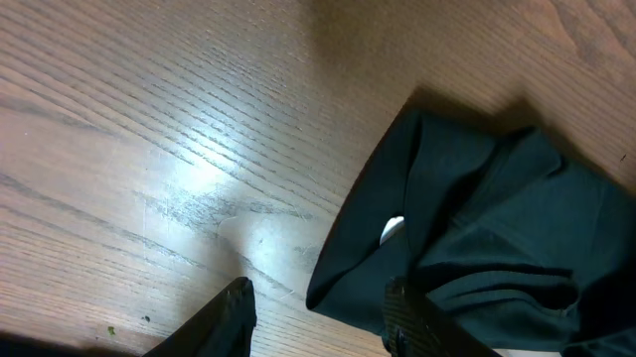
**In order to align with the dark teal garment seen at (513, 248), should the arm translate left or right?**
Right

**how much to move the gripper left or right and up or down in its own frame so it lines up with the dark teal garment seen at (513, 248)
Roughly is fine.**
Right: 14cm, down: 8cm

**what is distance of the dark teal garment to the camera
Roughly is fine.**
~24cm

